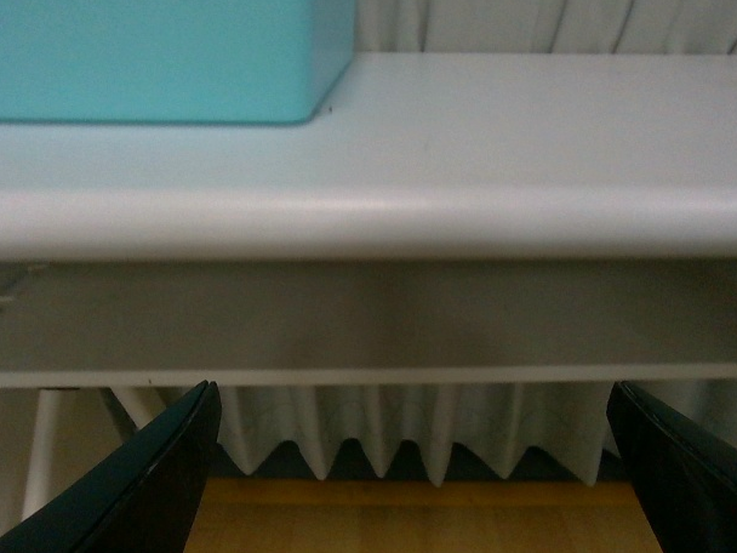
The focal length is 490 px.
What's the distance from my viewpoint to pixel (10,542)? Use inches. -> roughly 2.3 inches
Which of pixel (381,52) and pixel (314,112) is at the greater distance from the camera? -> pixel (381,52)
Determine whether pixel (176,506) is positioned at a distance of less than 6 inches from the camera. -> yes
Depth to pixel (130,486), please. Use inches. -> roughly 2.7 inches
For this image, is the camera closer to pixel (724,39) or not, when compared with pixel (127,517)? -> no
